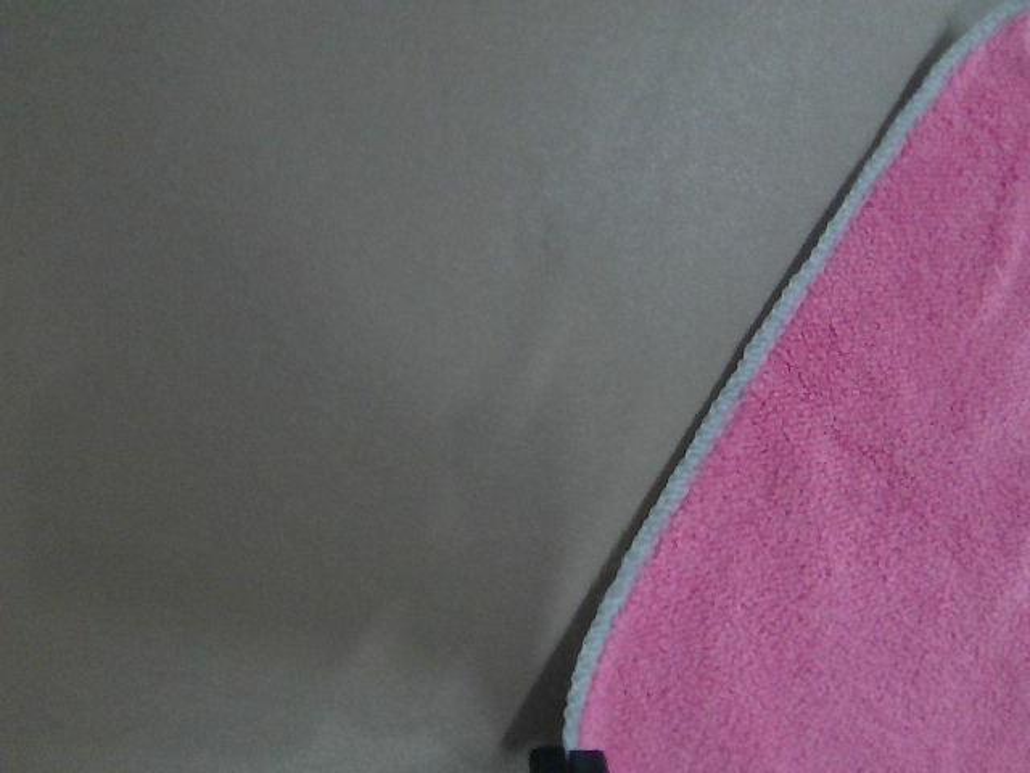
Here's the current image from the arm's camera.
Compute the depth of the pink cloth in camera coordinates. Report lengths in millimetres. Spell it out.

one hundred ninety-three millimetres

